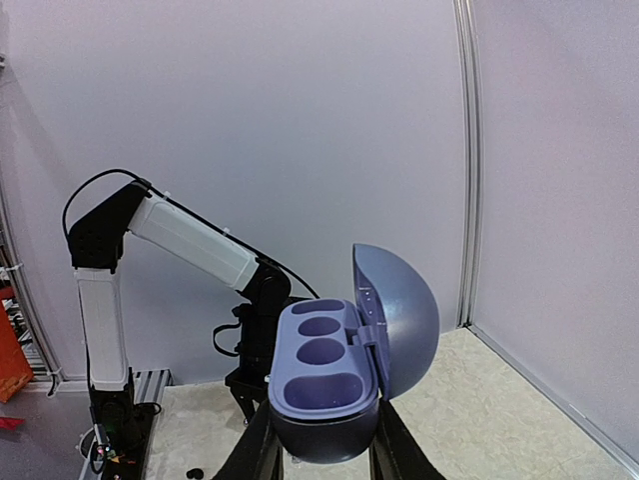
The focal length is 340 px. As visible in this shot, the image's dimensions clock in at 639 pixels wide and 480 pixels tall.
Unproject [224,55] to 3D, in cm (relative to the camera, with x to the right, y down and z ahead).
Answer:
(-17.4, -33.0, 53.7)

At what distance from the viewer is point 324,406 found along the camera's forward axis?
0.078 meters

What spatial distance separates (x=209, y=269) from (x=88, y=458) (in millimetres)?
427

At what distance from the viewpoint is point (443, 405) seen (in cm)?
53.0

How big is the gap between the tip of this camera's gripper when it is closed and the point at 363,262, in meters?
0.049

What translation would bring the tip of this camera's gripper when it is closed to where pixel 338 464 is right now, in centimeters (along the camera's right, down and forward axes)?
(2.6, 28.8, 34.5)

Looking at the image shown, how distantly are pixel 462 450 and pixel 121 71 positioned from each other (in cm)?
86.5

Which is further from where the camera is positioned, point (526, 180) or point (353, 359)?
point (526, 180)

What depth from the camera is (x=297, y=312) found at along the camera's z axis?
113mm

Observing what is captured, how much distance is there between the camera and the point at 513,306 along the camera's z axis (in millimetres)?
636

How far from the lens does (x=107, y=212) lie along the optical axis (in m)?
0.358

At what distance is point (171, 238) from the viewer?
1.340 feet

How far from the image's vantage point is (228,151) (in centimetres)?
59.0

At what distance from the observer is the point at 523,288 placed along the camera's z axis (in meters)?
0.603

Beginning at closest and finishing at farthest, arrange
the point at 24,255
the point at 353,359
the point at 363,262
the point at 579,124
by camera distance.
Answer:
the point at 353,359, the point at 363,262, the point at 579,124, the point at 24,255

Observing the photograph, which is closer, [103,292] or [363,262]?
[363,262]

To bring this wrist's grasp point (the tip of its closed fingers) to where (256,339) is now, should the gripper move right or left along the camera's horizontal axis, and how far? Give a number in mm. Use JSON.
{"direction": "left", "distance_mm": 97}

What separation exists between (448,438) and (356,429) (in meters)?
0.517

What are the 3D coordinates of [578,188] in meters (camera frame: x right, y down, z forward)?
(0.420, -0.082, 0.442)

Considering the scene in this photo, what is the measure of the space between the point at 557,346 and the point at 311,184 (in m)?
0.569

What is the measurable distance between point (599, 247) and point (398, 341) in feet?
1.749

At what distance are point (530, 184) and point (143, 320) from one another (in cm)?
82.0

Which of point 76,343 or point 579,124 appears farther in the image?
point 76,343

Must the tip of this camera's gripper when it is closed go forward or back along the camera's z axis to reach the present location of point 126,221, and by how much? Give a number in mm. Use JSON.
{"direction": "forward", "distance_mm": 278}

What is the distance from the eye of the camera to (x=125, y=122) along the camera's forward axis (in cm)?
52.8

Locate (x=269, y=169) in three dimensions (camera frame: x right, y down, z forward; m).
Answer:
(-0.095, -0.128, 0.616)

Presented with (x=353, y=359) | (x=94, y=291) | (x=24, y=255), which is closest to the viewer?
(x=353, y=359)
